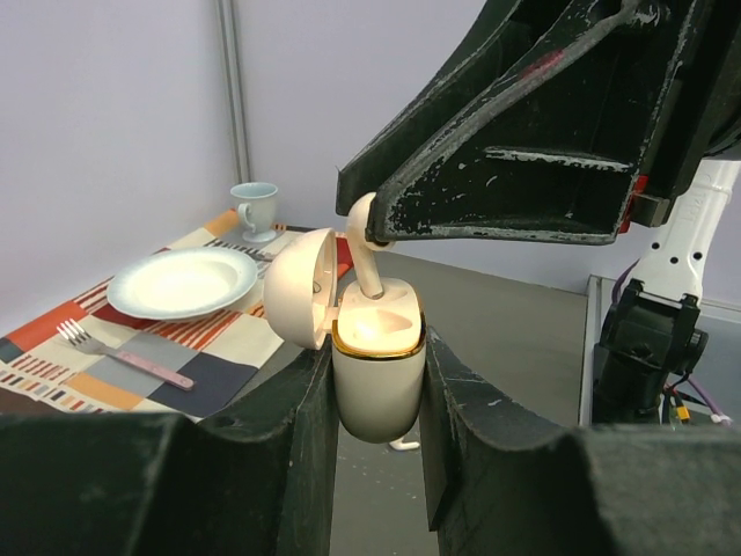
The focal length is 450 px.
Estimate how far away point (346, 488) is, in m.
0.420
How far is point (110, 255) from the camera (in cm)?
74.2
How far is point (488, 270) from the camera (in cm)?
83.3
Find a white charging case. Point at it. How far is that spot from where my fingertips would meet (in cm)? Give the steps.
Where the fingertips would meet: at (379, 337), depth ≈ 14.9 cm
White charging case: at (376, 333), depth ≈ 10.8 cm
Forward = object depth - fingertip depth = 10.8 - 14.9 = -4.1 cm
Right of the fingertips ≈ -0.1 cm
Down from the fingertips ≈ -0.6 cm
Total distance = √(forward² + right² + down²) = √((-4.1)² + (-0.1)² + (-0.6)²) = 4.1 cm
